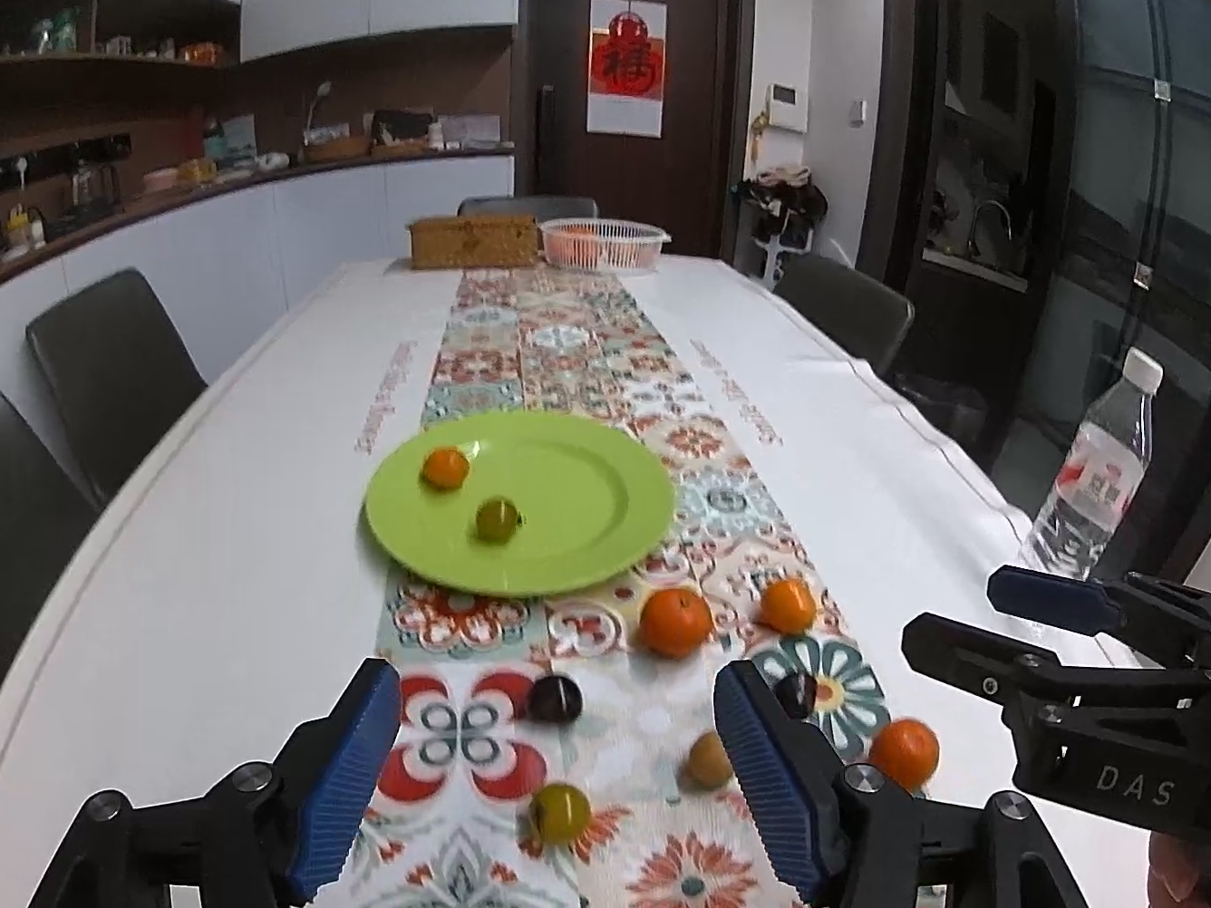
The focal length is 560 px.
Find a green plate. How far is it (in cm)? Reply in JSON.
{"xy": [583, 544], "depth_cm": 36.8}
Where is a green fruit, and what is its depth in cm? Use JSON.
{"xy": [497, 518], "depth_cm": 36.1}
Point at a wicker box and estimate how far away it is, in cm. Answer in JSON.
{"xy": [474, 242], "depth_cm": 98.4}
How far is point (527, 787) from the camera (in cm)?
24.0
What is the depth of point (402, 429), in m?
0.498
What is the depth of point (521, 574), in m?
0.332
